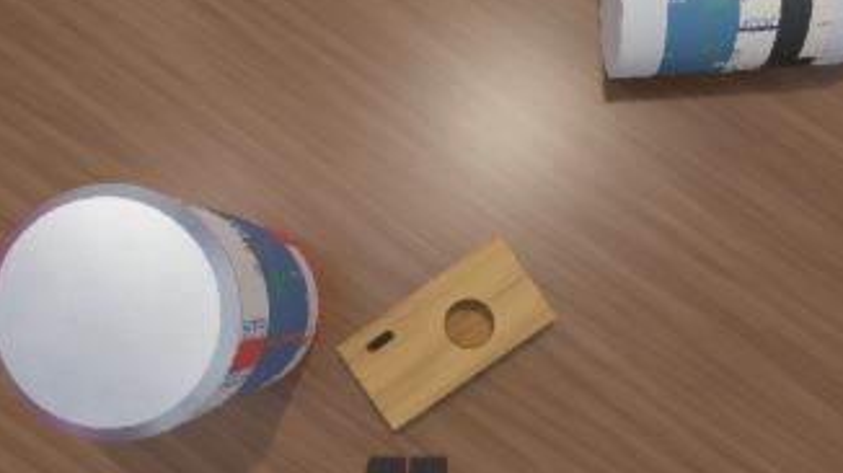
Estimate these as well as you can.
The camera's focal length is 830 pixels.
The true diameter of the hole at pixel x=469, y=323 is 2 centimeters.
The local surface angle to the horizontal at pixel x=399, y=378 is 0 deg.
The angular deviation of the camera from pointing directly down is 5 deg.
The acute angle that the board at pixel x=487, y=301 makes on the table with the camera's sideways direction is 35 deg.
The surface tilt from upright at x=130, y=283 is 90 deg.
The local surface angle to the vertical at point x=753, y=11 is 65 deg.
